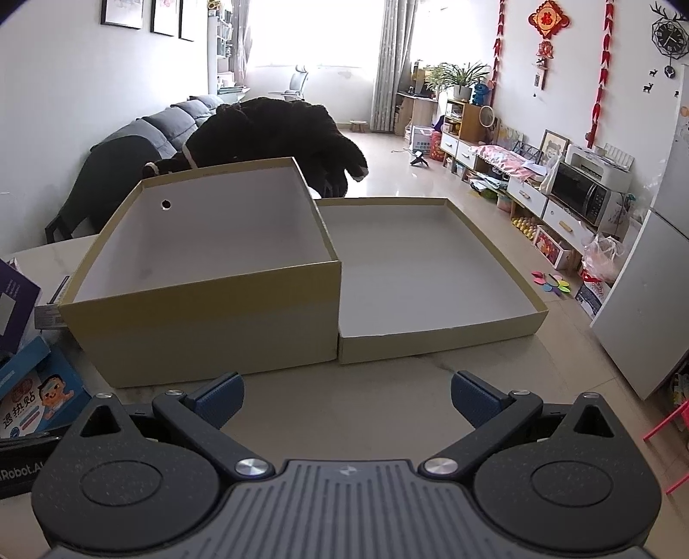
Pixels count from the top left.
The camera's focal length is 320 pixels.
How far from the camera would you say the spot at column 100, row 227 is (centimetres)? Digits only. 104.3
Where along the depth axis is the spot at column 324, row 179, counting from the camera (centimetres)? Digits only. 101.0
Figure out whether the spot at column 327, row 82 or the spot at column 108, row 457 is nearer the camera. spot at column 108, row 457
